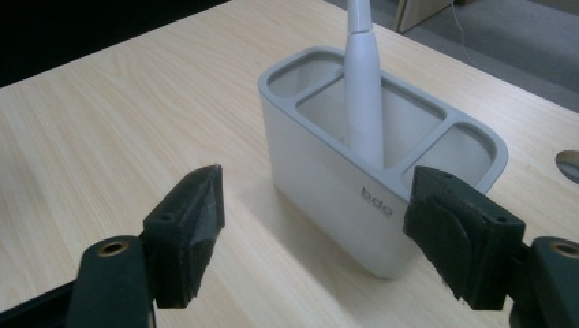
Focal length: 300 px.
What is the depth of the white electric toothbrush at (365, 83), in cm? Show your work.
Actual size: about 2.2 cm
Edge pixels: (346, 84), (380, 83)
Apparent size = sqrt((380 - 346)^2 + (84 - 83)^2) = 34 px
Depth = focal length * actual size / apparent size = 300 * 2.2 / 34 = 19.4 cm
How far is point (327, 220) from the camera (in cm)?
22.9
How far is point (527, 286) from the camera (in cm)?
6.3
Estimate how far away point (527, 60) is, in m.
1.440
